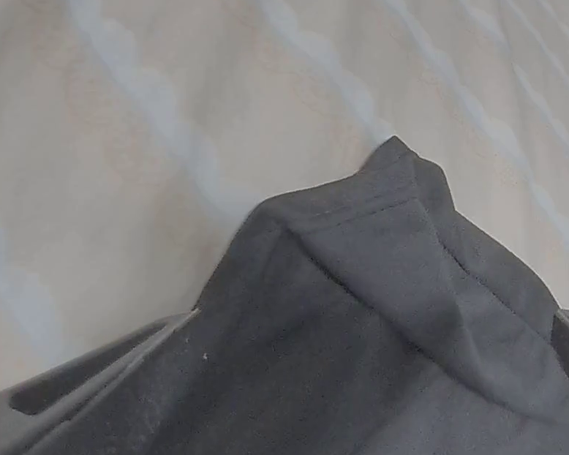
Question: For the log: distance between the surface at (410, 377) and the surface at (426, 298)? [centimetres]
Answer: Around 3.5 centimetres

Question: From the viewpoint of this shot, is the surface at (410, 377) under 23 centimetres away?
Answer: Yes

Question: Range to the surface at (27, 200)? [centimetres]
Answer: Around 12.2 centimetres

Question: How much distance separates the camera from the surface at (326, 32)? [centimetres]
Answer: Around 17.4 centimetres

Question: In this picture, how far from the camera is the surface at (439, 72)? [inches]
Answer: Around 7.8 inches

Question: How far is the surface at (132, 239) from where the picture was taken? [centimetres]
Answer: Around 13.3 centimetres

